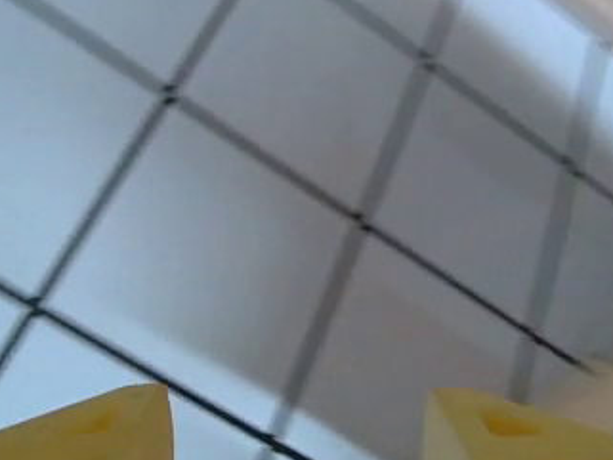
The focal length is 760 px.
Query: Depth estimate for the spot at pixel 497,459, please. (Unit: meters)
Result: 0.075 m
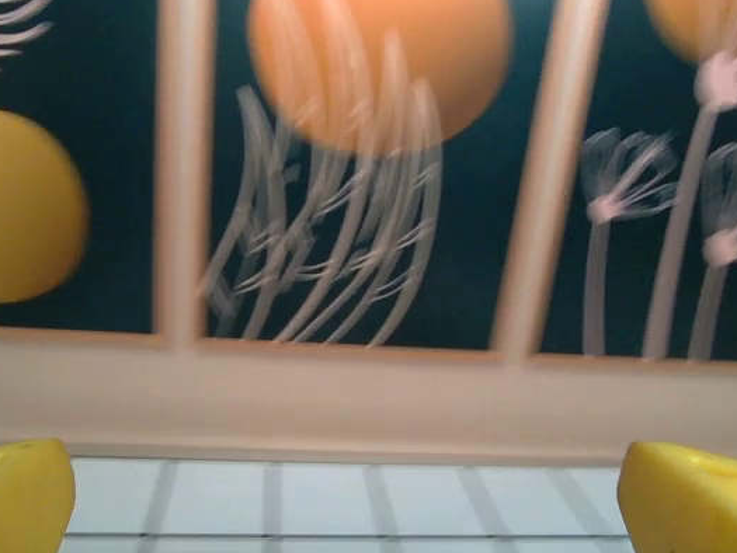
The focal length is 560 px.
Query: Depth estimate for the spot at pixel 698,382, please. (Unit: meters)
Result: 0.657 m
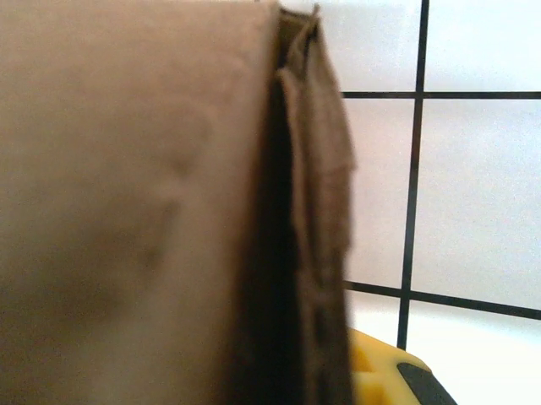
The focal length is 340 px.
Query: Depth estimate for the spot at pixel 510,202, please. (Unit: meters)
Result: 0.148 m
